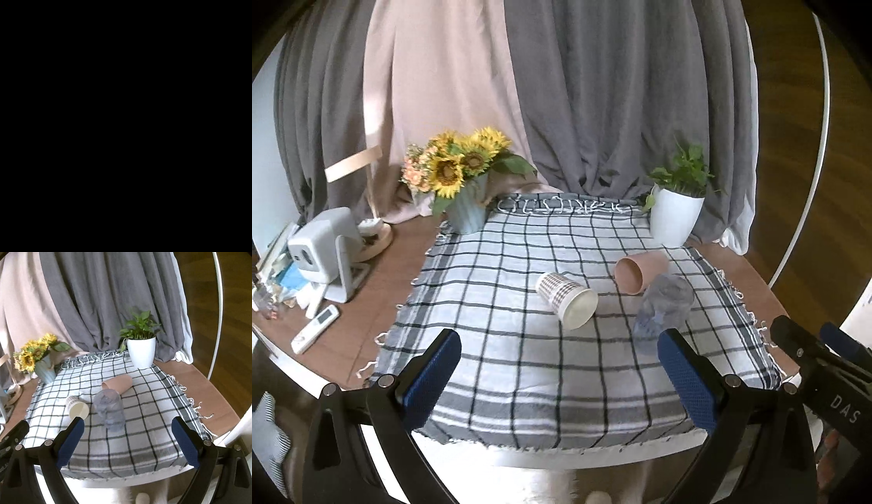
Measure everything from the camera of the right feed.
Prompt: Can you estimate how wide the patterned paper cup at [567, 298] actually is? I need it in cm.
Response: 6.0 centimeters

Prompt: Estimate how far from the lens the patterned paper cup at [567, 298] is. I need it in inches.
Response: 14.0 inches

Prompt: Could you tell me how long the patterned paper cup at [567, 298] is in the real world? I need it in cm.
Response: 10.4 centimeters

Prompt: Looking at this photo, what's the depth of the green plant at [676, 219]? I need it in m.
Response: 0.541 meters

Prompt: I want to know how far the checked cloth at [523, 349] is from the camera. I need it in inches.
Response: 13.7 inches

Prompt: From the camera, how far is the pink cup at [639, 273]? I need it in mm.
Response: 452 millimeters

